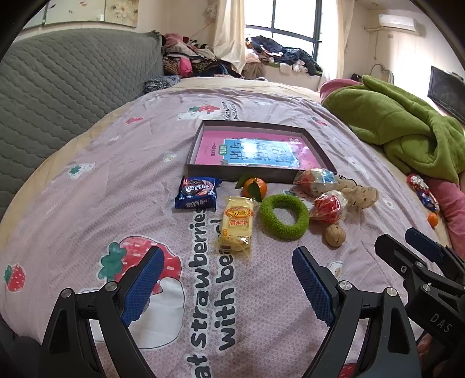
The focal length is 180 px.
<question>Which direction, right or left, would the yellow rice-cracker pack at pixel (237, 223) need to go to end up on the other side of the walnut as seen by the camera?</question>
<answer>right</answer>
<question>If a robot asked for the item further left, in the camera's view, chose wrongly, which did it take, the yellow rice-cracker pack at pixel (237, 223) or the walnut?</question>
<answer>the walnut</answer>
